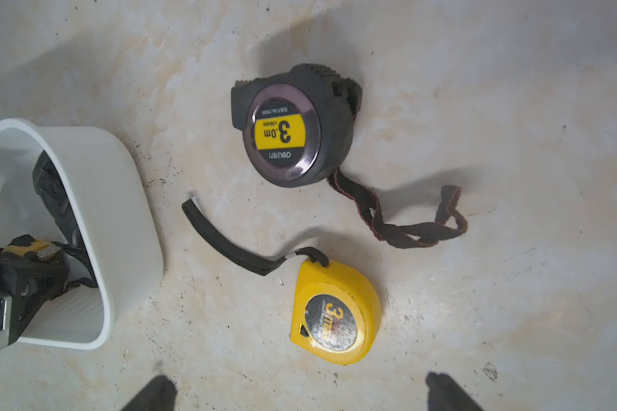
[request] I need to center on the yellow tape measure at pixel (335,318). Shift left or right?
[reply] right
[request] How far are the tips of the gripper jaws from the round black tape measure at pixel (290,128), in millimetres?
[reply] 112
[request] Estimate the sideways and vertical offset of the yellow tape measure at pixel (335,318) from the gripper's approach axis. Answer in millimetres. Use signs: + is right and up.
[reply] (19, -68)
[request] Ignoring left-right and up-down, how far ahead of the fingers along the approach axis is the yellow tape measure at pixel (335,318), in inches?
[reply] 3.5
